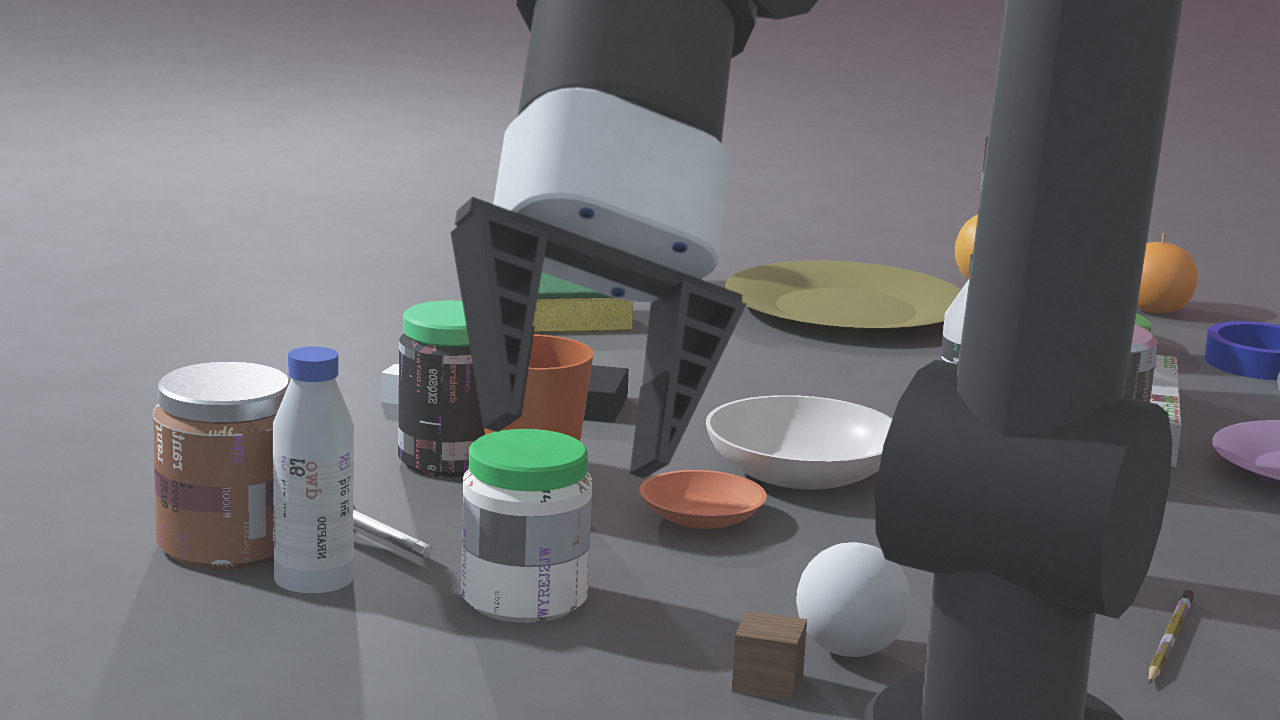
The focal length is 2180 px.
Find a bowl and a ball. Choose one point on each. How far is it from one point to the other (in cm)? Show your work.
Bowl: pixel (702, 498), depth: about 150.7 cm
Ball: pixel (853, 599), depth: about 124.7 cm
Gap in the image plane: about 8.9 cm
Depth gap = 150.7 - 124.7 = 26.0 cm
Straight-line distance = sqrt(gap in the image plane^2 + depth gap^2) = sqrt(8.9^2 + 26.0^2) = 27.5 cm
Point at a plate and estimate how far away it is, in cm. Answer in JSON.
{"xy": [845, 295], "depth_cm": 202.1}
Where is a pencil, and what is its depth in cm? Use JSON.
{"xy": [1170, 635], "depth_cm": 131.5}
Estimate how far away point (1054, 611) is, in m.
1.07
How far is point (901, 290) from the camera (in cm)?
203.1
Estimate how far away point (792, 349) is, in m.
1.86
